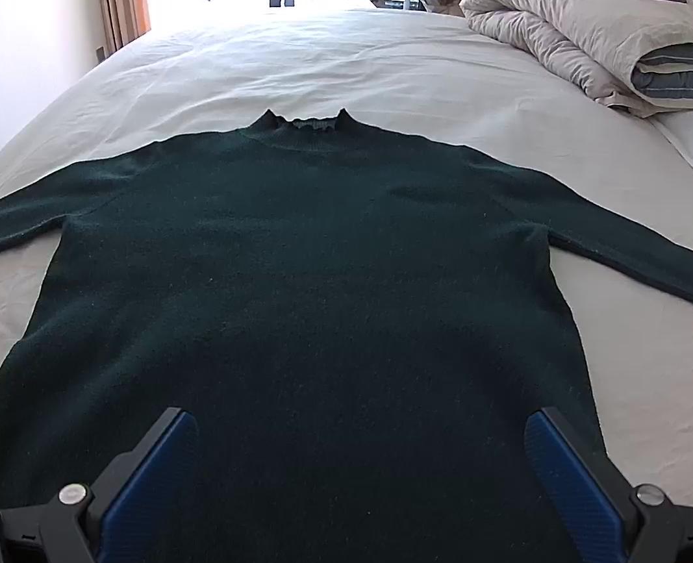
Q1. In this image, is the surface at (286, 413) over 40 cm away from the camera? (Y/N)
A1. N

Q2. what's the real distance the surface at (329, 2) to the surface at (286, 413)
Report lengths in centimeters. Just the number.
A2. 344.8

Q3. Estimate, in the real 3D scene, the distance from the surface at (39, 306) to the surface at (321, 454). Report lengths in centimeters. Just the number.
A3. 28.1

